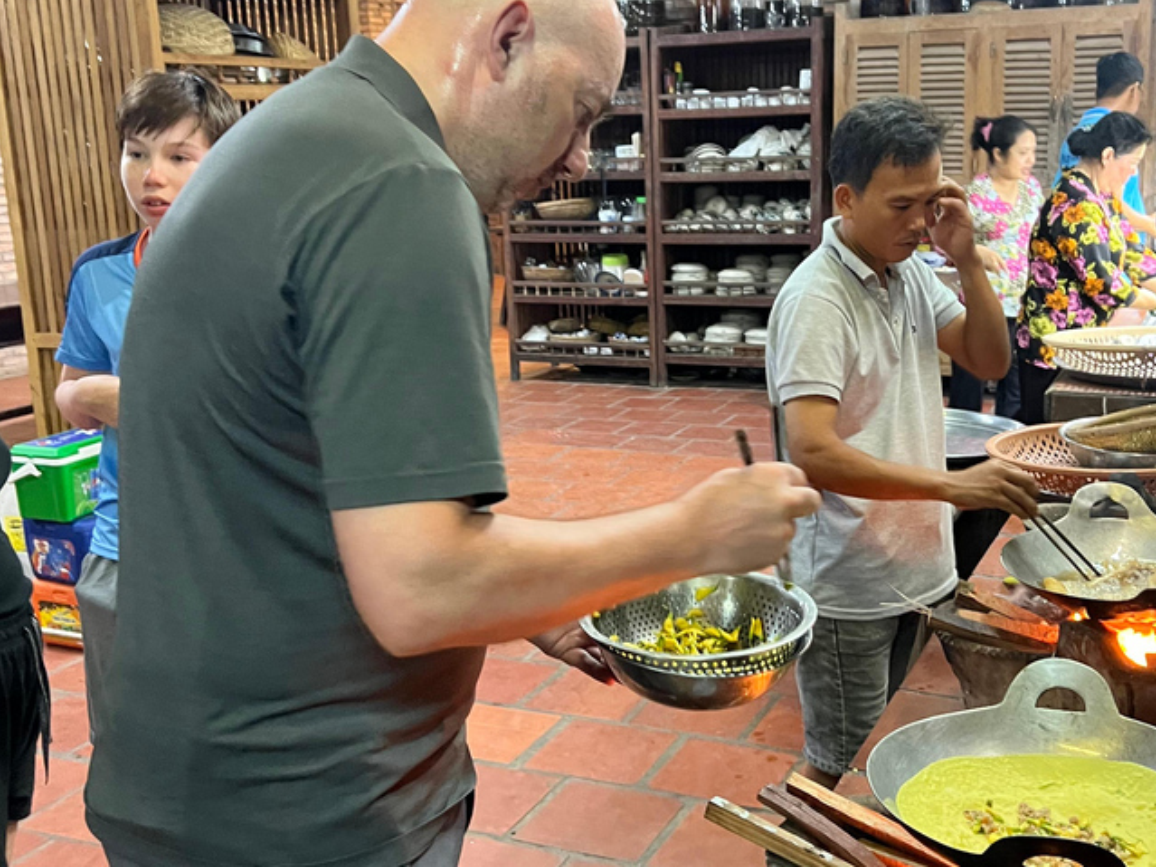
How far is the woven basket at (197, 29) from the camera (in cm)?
405.9
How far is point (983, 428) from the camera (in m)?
3.20
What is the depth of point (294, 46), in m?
4.61
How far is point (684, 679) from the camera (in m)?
1.53
